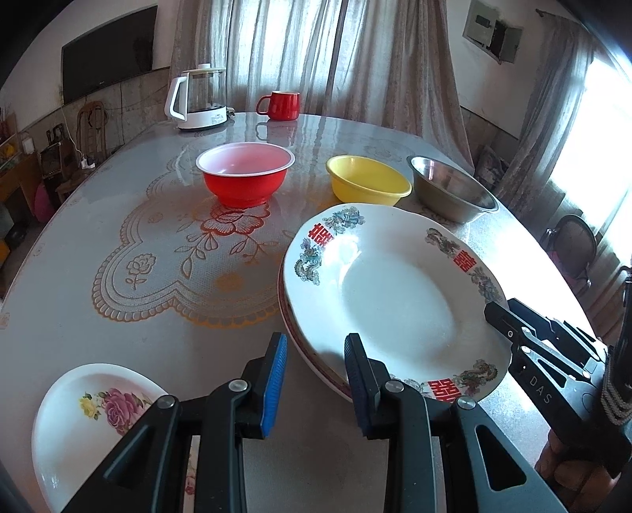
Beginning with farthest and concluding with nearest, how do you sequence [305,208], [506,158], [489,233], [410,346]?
[506,158], [489,233], [305,208], [410,346]

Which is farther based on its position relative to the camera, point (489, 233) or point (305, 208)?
point (489, 233)

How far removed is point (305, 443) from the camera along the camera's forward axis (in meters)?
0.123

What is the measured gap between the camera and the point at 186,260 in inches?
8.01

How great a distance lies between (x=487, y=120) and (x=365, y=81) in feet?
5.181

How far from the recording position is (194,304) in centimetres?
17.6

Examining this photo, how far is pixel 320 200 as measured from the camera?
304 millimetres

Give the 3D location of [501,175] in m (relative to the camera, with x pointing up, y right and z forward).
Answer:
(1.034, 1.932, 1.789)

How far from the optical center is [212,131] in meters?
0.472

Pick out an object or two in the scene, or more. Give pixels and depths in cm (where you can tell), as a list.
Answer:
- white kettle (198, 99): 42.4 cm
- steel bowl (450, 193)
- pink flower (122, 409)
- yellow bowl (367, 186)
- red mug (281, 105): 54.7 cm
- red bowl (245, 178): 22.2 cm

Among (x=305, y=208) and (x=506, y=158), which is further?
(x=506, y=158)

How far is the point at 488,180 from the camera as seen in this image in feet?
6.293

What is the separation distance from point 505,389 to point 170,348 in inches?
11.42

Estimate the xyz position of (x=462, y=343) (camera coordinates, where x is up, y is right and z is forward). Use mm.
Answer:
(-57, 125, 171)

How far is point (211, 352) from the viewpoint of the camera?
153mm

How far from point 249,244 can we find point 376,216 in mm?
127

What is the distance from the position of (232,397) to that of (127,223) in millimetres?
275

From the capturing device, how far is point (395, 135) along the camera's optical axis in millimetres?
681
